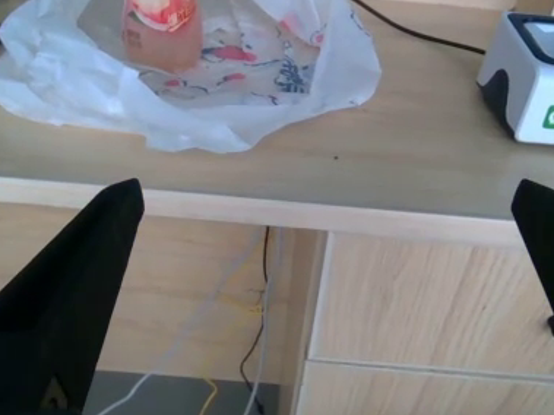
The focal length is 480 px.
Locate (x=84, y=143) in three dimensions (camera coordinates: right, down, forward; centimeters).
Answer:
(-12.8, -4.2, 32.6)

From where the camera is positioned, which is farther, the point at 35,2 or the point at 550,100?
the point at 35,2

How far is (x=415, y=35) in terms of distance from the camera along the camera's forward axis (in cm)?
56.5

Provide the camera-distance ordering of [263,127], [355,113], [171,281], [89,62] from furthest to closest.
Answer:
[171,281]
[355,113]
[263,127]
[89,62]

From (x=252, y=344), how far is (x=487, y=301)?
2.817 ft

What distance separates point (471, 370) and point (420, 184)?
16.7cm

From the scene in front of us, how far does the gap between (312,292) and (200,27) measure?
0.253 metres

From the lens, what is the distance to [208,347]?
1148 millimetres

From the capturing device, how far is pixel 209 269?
101.2 centimetres

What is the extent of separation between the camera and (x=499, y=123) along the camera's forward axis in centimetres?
38.9

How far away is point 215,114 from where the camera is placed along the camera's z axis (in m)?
0.291

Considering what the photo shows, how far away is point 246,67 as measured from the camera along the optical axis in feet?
1.438

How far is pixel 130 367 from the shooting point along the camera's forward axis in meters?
1.230

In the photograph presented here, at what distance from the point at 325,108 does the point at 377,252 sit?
11.4 centimetres

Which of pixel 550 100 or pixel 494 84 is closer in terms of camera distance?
pixel 550 100

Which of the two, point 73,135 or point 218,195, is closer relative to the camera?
point 218,195

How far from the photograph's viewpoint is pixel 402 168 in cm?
32.5

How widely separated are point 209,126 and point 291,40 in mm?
238

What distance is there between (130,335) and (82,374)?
3.795 feet

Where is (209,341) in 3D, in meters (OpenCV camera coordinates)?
(-0.156, 0.314, 1.135)

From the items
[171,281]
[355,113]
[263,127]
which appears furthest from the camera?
[171,281]

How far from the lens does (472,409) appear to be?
0.406 m

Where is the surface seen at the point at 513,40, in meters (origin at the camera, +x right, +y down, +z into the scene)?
(0.186, -0.132, 0.373)
